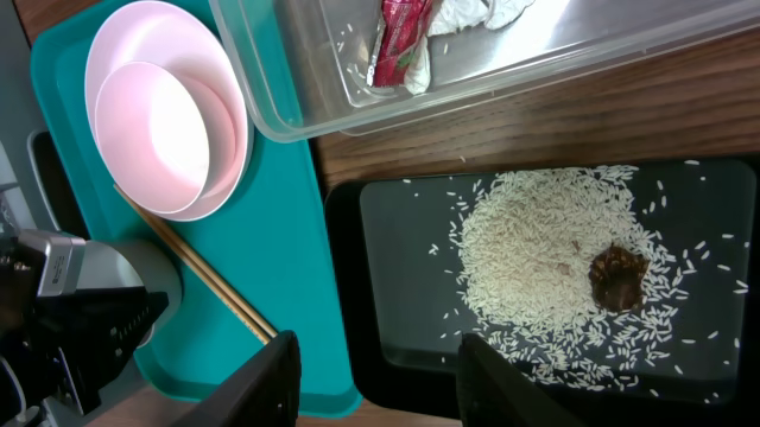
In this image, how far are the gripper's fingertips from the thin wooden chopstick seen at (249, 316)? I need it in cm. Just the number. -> 31.9
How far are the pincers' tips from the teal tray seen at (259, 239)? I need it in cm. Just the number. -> 28.3
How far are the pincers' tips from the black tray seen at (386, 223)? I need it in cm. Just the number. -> 21.1
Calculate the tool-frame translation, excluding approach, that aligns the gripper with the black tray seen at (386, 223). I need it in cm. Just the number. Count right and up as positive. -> (0.6, -6.4)
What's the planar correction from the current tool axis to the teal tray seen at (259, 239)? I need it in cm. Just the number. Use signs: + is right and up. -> (-11.0, -9.9)
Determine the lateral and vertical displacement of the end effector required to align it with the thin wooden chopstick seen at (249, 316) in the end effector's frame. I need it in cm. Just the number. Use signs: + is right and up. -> (-12.7, -18.0)
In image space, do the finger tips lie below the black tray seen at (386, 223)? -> yes
